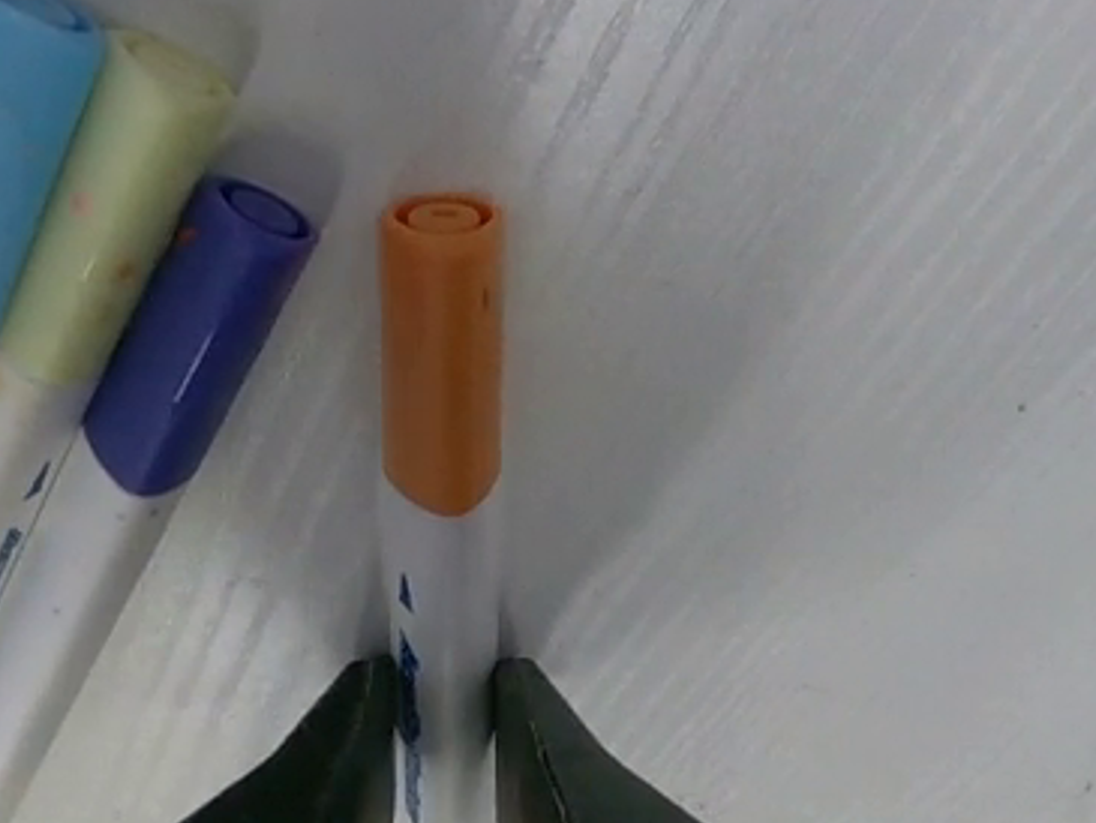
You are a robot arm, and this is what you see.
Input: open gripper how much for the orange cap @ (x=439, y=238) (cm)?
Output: approximately 1.2 cm
